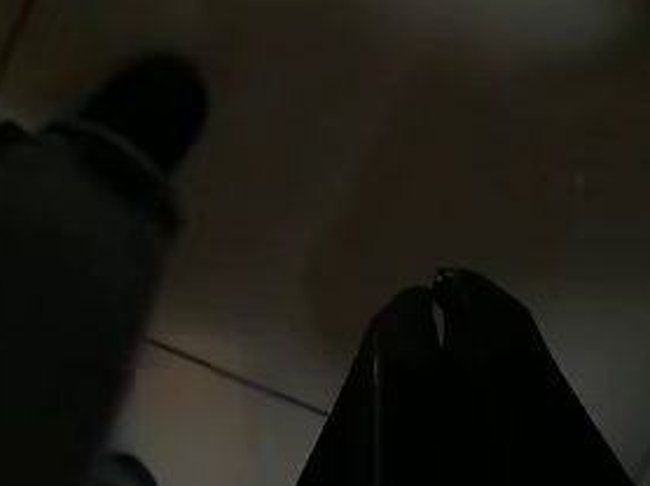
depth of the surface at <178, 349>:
65.4 centimeters.
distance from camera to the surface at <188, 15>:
59.1 centimeters.
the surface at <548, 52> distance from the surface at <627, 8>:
6.1 centimeters.
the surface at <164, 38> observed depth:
59.5 centimeters.
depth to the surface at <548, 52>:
62.0 centimeters.
